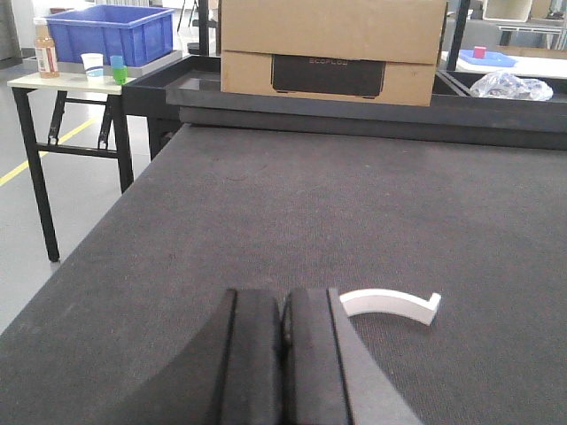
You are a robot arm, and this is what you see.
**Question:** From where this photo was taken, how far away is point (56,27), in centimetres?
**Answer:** 144.9 centimetres

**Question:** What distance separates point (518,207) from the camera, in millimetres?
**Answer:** 706 millimetres

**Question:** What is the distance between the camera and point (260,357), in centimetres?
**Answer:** 8.4 centimetres

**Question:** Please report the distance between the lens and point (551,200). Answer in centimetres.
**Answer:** 73.5 centimetres

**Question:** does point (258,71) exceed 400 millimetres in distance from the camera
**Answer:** yep

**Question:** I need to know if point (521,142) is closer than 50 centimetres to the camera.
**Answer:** nope

